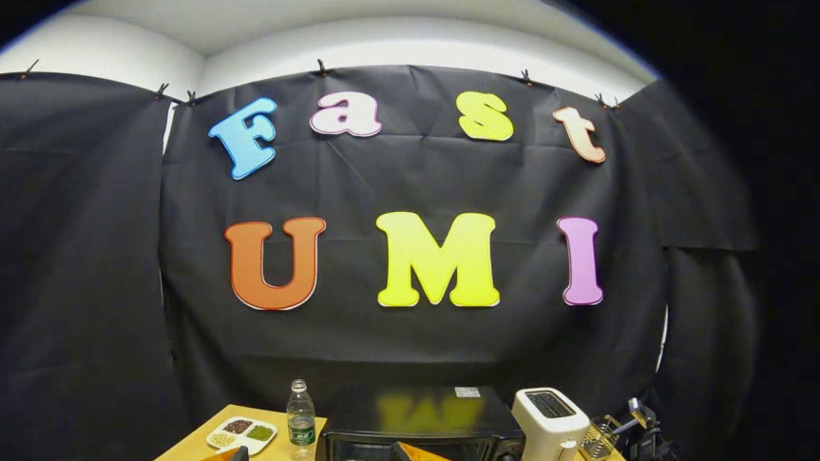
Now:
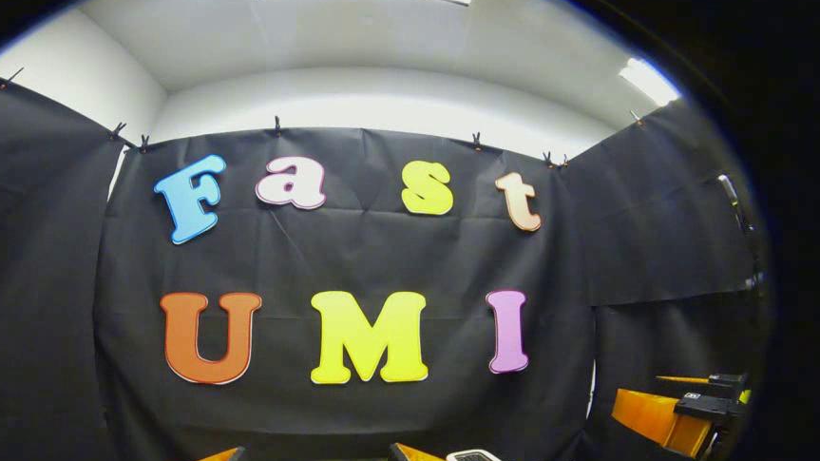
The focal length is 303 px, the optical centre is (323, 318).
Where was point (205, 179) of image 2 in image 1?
[258, 119]
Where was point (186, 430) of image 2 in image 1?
[251, 360]
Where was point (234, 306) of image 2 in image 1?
[298, 230]
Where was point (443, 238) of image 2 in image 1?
[507, 163]
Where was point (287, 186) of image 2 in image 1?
[341, 118]
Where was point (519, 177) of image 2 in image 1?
[575, 111]
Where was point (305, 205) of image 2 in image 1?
[362, 133]
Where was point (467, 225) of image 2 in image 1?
[530, 152]
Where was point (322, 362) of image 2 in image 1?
[389, 284]
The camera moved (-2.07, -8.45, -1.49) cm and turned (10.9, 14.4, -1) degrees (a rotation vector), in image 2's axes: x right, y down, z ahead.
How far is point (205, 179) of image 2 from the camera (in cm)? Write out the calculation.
In image 1: (258, 119)
Lens distortion: too large to triangulate
Depth ≈ 89.3 cm
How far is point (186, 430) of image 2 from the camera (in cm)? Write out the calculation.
In image 1: (251, 360)
Lens distortion: too large to triangulate
Depth ≈ 78.3 cm
